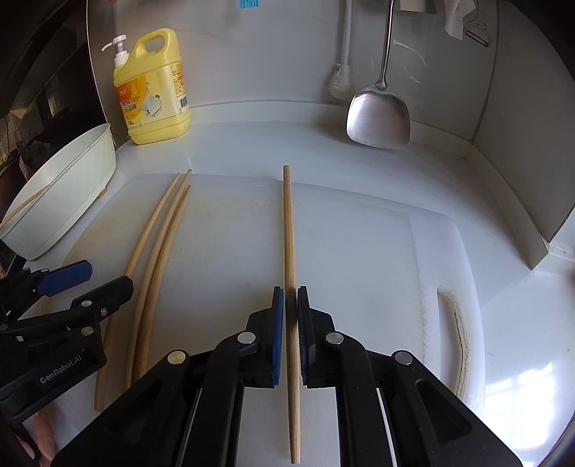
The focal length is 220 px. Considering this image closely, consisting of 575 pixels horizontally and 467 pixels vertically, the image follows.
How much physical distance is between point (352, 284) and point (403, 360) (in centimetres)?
7.8

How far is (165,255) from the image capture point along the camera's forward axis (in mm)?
150

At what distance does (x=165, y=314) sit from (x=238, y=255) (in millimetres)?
66

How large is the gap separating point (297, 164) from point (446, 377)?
252mm

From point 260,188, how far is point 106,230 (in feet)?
0.561

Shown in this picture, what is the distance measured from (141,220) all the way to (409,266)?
23.7cm

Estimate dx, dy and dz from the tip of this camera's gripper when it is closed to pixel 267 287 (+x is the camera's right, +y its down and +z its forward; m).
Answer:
(-0.014, -0.010, 0.008)

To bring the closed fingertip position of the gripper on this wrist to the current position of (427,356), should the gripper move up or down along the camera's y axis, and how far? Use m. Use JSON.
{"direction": "down", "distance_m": 0.032}

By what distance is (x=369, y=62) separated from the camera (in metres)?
0.244

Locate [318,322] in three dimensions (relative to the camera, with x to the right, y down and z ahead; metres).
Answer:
(0.012, 0.033, 0.089)

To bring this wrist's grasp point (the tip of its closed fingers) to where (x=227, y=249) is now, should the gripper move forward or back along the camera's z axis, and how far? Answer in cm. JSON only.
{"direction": "forward", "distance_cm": 2.6}

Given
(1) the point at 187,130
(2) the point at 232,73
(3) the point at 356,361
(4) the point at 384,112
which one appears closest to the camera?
(3) the point at 356,361

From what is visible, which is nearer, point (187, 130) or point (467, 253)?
point (467, 253)

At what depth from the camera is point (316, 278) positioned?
0.141 meters

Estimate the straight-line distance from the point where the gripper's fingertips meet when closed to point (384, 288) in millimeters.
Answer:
63

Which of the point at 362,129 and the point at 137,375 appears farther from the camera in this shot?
the point at 362,129

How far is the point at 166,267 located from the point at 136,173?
21.8cm

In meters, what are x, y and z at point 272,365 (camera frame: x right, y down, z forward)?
(-0.006, 0.041, 0.068)

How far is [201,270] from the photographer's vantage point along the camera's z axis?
144 mm

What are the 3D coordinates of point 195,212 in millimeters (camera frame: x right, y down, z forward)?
(-82, -29, 181)

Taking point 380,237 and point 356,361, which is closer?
point 356,361

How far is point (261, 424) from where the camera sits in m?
0.085

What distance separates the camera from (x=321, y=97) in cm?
31.5

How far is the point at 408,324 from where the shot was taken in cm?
11.9

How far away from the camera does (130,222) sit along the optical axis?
0.179 m

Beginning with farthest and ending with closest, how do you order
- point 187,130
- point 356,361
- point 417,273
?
point 187,130 > point 417,273 > point 356,361

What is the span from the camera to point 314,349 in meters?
0.074
